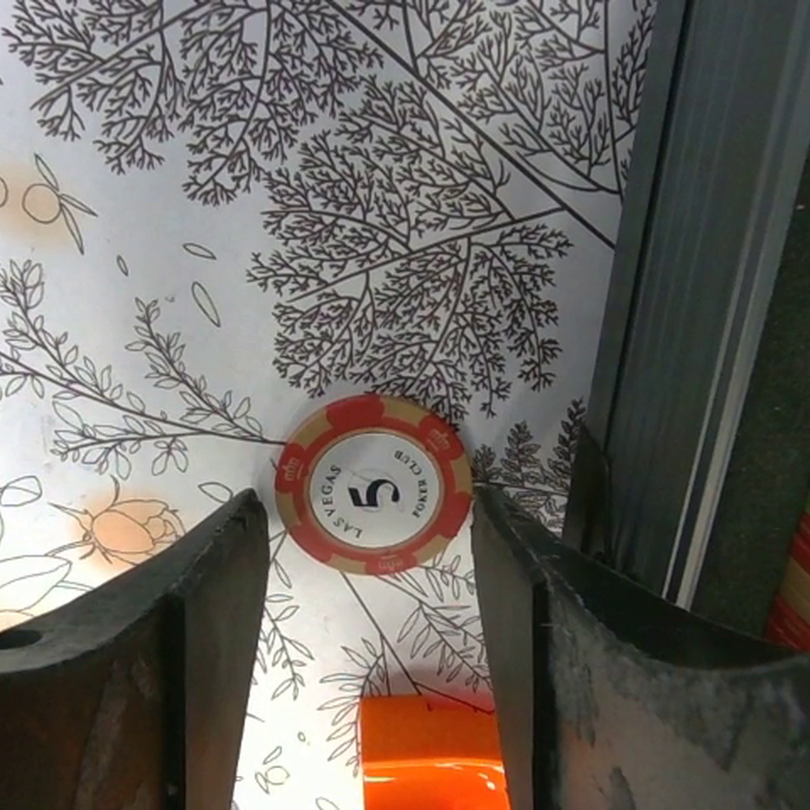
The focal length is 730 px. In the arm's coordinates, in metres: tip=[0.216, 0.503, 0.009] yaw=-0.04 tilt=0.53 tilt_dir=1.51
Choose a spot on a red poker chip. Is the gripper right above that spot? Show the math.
Red poker chip: at (373, 464)
Spot straight below the gripper: (369, 501)
Offset right in the picture ≈ 0.001 m
Offset up in the picture ≈ 0.008 m
Picture right, in the arm's axes = (cos(yaw), sin(yaw)) = (cos(-0.04), sin(-0.04)) = (0.999, -0.040)
Picture up, in the arm's axes = (-sin(yaw), cos(yaw)) = (0.040, 0.999)
Move = offset right × picture right + offset up × picture up = 0.001 × (0.999, -0.040) + 0.008 × (0.040, 0.999) = (0.001, 0.008) m
Target = tip + move = (0.216, 0.503) + (0.001, 0.008) = (0.217, 0.511) m
Distance to move = √(0.001² + 0.008²) = 0.008 m
Lined up (within 0.02 m)? 0.008 < 0.02, so yes
